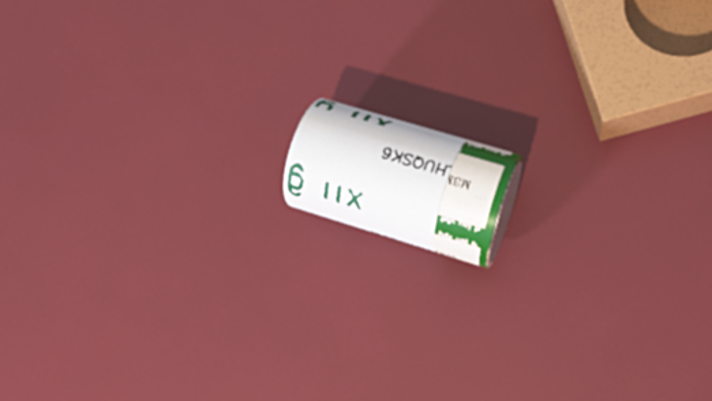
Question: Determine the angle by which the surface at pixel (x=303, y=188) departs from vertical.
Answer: 38°

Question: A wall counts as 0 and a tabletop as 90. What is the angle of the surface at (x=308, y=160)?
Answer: 70°

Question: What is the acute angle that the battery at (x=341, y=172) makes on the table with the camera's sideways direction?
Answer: 20°

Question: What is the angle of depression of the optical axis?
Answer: 72°

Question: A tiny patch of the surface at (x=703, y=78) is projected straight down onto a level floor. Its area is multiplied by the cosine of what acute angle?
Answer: 0°

